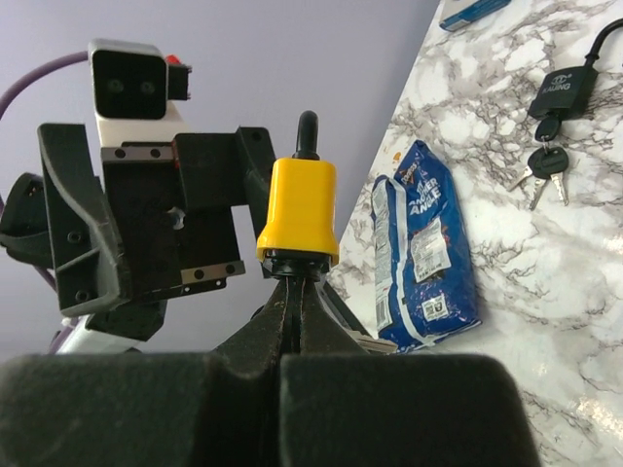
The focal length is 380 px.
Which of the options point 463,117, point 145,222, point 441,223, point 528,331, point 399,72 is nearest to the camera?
point 145,222

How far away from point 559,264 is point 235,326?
2.102 feet

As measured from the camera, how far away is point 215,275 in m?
0.24

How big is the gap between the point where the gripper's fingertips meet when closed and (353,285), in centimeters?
57.3

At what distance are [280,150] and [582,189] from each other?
498mm

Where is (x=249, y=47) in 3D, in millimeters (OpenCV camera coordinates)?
(-112, -327, 658)

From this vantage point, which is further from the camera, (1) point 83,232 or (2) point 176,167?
(2) point 176,167

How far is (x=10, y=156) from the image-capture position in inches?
23.60

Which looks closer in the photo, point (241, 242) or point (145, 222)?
point (145, 222)

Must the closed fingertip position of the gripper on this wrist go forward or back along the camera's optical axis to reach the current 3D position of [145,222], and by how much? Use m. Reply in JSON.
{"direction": "forward", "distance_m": 0.069}

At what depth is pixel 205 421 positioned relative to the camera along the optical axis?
0.04 metres

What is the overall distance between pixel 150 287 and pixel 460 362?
0.20 metres

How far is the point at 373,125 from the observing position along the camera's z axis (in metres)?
0.77

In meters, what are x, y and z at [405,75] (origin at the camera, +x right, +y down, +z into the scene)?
(0.182, -0.319, 0.757)

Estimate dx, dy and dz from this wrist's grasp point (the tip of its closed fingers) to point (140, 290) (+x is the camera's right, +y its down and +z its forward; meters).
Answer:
(-0.088, 0.010, 0.057)

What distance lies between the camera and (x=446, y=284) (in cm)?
44.9

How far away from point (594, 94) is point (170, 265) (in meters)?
0.44

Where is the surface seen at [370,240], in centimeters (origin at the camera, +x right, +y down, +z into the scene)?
(10.3, 1.0, 69.9)

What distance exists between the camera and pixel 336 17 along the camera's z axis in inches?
26.95

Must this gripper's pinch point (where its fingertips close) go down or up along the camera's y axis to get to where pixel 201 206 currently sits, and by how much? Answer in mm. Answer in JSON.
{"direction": "up", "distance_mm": 37}

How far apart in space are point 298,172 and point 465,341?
401 mm

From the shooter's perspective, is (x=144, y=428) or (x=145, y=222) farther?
(x=145, y=222)

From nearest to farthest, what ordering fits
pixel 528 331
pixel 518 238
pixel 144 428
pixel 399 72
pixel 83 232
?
pixel 144 428, pixel 83 232, pixel 528 331, pixel 518 238, pixel 399 72

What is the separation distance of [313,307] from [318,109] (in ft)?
2.21

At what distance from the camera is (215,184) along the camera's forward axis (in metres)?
0.24

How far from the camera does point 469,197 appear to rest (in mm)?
511

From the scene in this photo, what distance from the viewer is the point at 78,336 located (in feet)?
1.24
